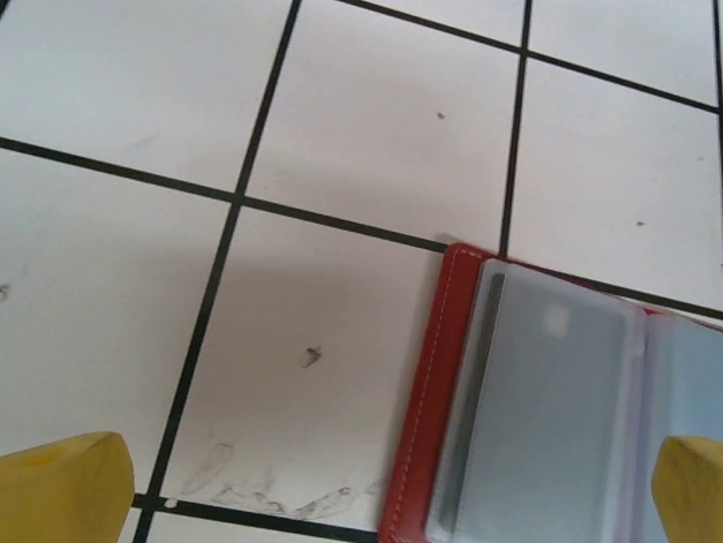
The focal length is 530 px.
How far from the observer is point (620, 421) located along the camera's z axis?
0.181 meters

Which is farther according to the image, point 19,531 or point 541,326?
point 541,326

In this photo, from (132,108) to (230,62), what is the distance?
40 millimetres

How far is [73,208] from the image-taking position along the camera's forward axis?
18.0 cm

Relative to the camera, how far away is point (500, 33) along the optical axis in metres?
0.231

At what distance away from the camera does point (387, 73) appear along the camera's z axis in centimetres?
21.5

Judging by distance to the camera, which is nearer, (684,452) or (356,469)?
(684,452)

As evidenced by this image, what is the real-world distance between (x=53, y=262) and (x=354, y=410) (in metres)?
0.108

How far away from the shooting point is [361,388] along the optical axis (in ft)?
0.583

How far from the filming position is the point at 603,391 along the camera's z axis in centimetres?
18.2

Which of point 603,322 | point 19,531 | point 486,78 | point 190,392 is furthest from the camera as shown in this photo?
point 486,78

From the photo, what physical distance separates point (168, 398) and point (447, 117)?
0.146m

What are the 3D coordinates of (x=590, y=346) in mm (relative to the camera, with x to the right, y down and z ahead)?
(82, 27, 186)

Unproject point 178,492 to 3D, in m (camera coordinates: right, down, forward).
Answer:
(-0.054, 0.066, 0.161)

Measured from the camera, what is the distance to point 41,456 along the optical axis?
0.084 meters

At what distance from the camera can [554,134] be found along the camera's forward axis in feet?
0.722

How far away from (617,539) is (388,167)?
15.1cm
